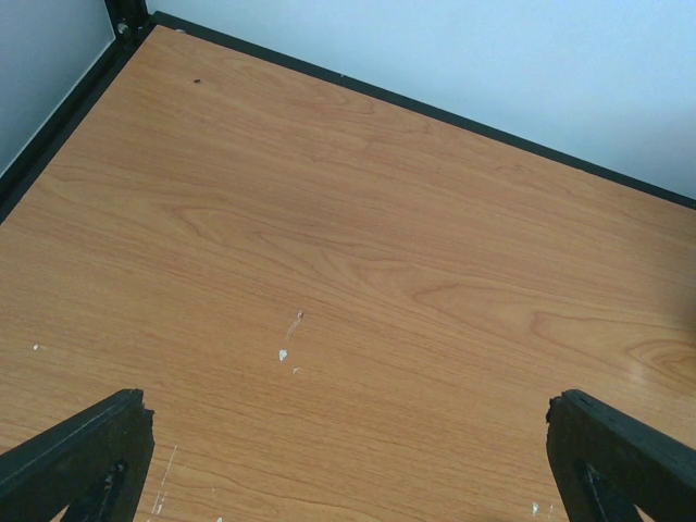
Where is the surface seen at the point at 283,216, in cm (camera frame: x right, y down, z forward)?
(-5.1, -3.8, 35.7)

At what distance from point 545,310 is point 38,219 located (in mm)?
414

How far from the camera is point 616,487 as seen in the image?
72 millimetres

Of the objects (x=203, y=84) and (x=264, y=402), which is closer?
(x=264, y=402)

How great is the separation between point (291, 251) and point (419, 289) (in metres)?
0.11

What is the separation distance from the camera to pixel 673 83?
39.4 centimetres

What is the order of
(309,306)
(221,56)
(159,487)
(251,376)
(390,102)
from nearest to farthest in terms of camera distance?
(159,487) < (251,376) < (309,306) < (221,56) < (390,102)

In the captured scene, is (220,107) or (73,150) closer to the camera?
(73,150)

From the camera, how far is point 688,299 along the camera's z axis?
0.41m

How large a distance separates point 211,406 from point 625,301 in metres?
0.37

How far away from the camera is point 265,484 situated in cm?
26.6

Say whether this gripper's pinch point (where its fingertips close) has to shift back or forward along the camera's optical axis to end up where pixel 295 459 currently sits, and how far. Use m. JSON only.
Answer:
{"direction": "forward", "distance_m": 0.181}

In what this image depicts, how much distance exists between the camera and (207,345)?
0.976 feet

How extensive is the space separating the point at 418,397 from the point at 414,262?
0.11 meters

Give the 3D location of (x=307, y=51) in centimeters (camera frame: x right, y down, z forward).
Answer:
(-4.1, -22.9, 46.0)

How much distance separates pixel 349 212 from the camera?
0.37 meters

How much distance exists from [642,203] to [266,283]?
413 mm

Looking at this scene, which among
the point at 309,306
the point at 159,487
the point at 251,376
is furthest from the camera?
the point at 309,306

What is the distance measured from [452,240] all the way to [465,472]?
7.41 inches

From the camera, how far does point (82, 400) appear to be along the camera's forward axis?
26.6cm

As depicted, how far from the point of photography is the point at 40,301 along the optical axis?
287mm

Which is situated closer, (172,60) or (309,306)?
(309,306)

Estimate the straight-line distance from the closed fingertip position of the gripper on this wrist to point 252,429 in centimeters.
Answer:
20.8

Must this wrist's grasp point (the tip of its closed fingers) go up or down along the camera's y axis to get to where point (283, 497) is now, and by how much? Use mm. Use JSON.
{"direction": "down", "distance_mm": 113}

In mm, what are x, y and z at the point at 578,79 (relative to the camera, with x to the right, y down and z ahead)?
(229, -179, 413)

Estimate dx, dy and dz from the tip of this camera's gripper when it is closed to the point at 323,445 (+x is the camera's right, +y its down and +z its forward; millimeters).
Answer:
(-15, 88, 189)

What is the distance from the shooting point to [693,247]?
0.44 m
